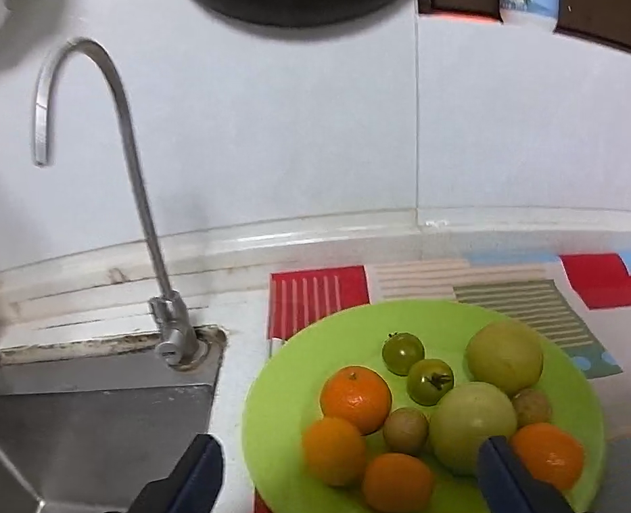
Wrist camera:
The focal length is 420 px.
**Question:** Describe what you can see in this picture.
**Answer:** A green plate of assorted round fruits, some orange, some green and some brownish, sits on a colorful patterned cloth beside a metal sink with a thin curved faucet, with dark gripper fingers at the bottom edge.

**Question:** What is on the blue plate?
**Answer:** The plate is green, not blue, and it holds several round fruits.

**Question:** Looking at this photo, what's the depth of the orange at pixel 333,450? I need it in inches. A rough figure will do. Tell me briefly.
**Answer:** Approximately 7 inches.

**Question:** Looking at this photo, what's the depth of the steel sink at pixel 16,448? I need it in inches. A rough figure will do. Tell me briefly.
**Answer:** 10 inches or so.

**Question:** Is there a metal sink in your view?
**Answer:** Yes, there is a metal sink on the left.

